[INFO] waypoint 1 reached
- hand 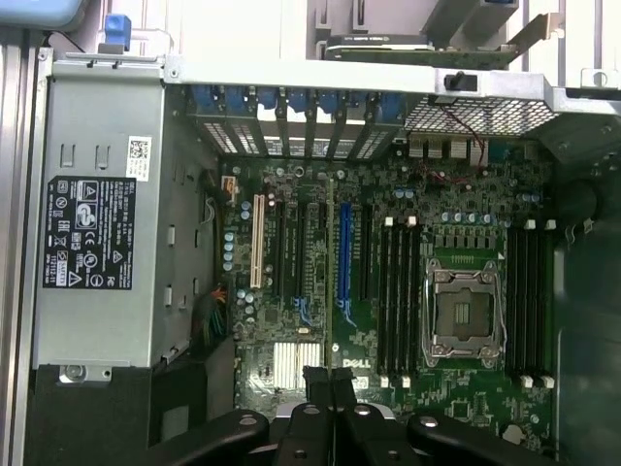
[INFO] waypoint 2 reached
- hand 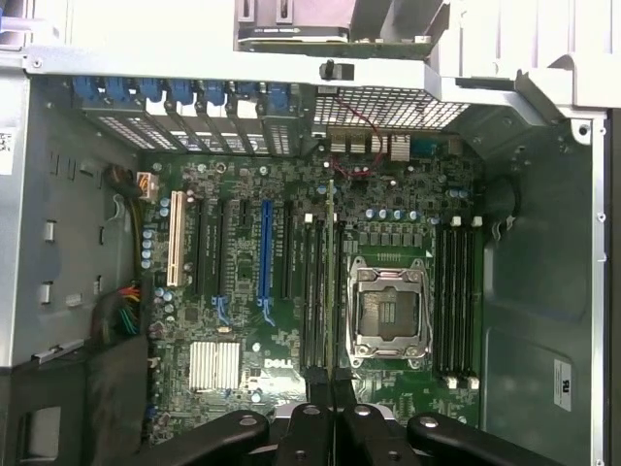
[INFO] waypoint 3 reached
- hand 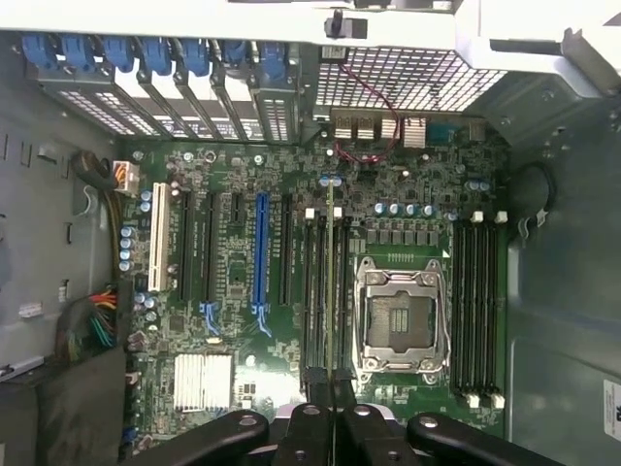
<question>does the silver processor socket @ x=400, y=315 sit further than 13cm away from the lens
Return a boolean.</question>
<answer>true</answer>
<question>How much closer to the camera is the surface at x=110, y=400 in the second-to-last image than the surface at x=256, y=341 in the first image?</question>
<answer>9.5cm</answer>
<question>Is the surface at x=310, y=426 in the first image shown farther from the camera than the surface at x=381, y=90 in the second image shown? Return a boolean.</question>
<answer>false</answer>
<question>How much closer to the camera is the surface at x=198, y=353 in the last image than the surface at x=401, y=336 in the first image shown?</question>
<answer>5.2cm</answer>
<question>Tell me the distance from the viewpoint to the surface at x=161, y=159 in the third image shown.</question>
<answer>31.7cm</answer>
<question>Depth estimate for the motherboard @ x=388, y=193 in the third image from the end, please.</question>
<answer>36.9cm</answer>
